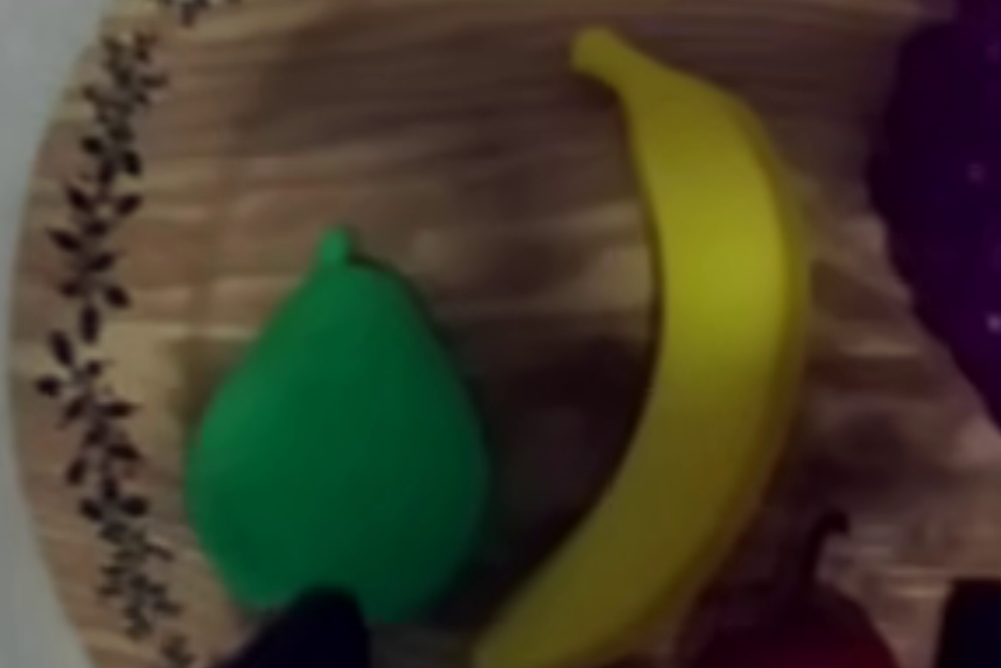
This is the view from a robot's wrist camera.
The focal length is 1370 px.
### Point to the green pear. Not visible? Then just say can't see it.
[337, 449]

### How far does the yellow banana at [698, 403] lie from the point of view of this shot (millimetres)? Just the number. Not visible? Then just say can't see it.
281

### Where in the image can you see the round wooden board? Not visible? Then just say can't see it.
[439, 103]

